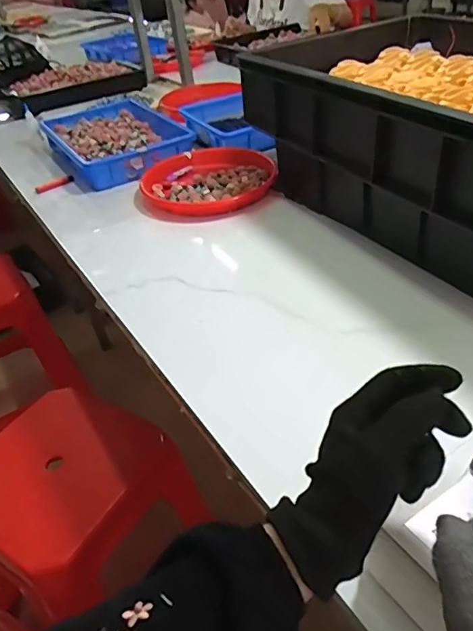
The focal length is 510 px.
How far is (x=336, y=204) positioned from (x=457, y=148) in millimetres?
308

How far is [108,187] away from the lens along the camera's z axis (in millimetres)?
1038

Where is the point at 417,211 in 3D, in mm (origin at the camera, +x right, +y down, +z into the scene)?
(232, -134, 650)

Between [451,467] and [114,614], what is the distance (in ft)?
0.810

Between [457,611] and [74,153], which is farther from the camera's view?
[74,153]

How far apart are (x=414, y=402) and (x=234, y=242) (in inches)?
22.32

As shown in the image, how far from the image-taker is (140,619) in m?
0.257

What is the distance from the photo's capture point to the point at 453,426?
0.991ft

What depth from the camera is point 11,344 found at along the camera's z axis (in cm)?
165.1

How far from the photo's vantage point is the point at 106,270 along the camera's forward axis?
2.606ft

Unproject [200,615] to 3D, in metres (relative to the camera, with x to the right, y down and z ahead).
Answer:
(-0.018, 0.151, 0.256)

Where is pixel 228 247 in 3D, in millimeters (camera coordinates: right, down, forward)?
(-12, -109, 806)

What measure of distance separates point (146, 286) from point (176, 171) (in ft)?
1.217

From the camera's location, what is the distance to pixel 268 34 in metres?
1.987

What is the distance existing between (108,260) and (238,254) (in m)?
0.210

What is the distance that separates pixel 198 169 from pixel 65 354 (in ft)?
3.380

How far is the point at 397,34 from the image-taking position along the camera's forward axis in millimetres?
966

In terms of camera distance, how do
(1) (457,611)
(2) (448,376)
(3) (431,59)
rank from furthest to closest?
(3) (431,59) → (2) (448,376) → (1) (457,611)

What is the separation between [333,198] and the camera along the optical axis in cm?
82.7

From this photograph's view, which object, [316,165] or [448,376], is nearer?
[448,376]

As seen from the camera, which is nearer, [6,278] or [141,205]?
[141,205]

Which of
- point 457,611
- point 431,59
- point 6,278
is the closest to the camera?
point 457,611

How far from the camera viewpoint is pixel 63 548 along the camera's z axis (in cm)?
80.0
